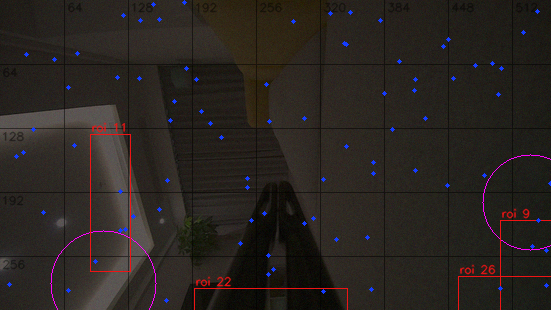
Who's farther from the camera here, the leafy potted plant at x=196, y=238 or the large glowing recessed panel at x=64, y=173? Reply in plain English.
My answer is the leafy potted plant.
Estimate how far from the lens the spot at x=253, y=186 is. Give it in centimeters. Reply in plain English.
Close to 409 centimeters.
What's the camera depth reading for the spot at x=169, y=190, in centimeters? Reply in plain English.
Around 396 centimeters.
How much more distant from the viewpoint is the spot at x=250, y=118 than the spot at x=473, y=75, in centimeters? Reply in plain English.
The gap is 276 centimeters.
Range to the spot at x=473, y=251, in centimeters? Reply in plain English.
Close to 11 centimeters.
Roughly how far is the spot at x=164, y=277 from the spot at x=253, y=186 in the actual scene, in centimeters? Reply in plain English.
It comes to 205 centimeters.
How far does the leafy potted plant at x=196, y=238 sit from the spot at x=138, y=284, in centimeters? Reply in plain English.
Roughly 97 centimeters.
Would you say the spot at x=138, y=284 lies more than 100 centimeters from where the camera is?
Yes
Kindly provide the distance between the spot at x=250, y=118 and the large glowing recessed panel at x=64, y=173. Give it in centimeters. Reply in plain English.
Just about 204 centimeters.
